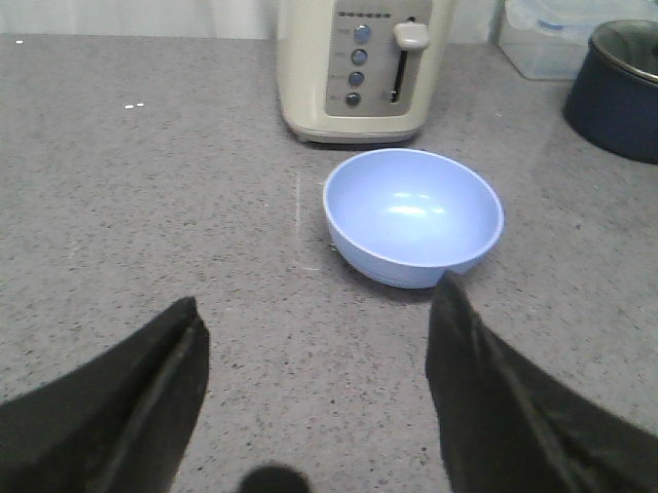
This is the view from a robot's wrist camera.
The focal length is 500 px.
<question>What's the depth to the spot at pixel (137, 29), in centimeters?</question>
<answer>67.3 centimeters</answer>
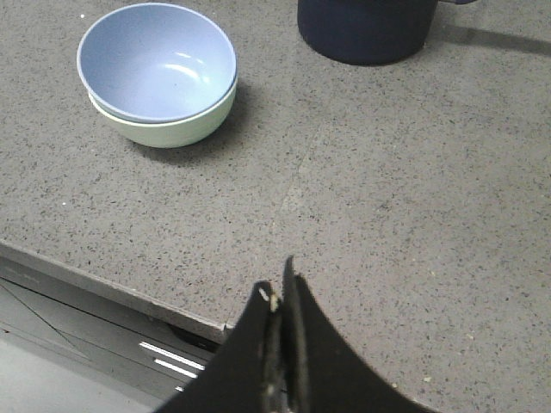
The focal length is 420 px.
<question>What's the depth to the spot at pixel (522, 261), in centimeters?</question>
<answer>33.2 centimeters</answer>
